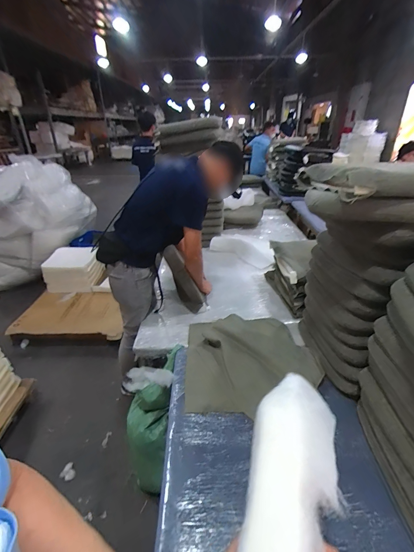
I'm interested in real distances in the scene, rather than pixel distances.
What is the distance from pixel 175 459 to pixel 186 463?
35 millimetres

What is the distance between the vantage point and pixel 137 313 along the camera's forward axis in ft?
4.419

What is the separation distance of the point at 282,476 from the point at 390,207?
24.52 inches

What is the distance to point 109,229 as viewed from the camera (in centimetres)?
129.5

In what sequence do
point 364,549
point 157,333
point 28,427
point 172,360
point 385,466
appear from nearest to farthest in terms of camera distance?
point 364,549
point 385,466
point 172,360
point 157,333
point 28,427

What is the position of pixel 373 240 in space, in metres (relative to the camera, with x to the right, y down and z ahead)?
(0.454, -0.096, 0.749)

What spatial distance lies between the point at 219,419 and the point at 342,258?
66.5 cm

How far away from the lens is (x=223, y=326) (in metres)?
1.272

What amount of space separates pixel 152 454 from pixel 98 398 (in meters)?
0.540

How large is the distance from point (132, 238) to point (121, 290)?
25.3 centimetres

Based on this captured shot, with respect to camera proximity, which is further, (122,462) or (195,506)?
(122,462)

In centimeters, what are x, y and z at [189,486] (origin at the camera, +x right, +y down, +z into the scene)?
(-4.6, 55.9, 73.0)

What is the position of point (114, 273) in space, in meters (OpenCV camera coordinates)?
(-0.434, -0.010, 1.293)

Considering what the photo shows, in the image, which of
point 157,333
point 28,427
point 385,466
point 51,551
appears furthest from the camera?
point 28,427

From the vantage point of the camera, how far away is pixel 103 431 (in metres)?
1.502

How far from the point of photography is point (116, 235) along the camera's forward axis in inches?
51.22

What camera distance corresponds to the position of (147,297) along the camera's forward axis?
140.1 centimetres

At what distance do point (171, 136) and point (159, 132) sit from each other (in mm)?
76

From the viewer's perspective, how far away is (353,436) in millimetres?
843

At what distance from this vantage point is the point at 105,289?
2.622m

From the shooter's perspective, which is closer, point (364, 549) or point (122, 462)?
point (364, 549)

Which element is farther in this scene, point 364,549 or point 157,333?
point 157,333

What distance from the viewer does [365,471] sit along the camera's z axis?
2.484 ft
